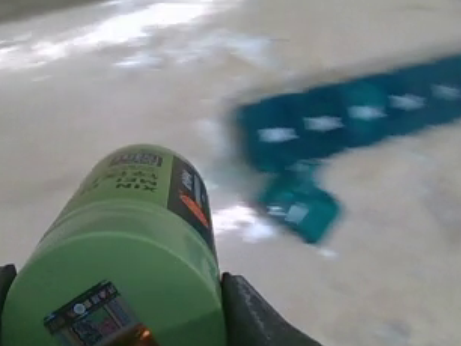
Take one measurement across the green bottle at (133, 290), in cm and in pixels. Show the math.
True size ≈ 4.5 cm
Edge pixels: (5, 304), (219, 282)
Size in the image = √((219 - 5)² + (304 - 282)²) = 215 px
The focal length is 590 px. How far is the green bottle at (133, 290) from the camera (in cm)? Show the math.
Depth = focal length × true size / size in the image = 590 × 4.5 / 215 = 12.3 cm
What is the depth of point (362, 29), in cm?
33.5
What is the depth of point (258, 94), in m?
0.323
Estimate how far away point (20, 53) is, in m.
0.288
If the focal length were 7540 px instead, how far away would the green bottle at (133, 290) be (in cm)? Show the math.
Depth = focal length × true size / size in the image = 7540 × 4.5 / 215 = 157.8 cm
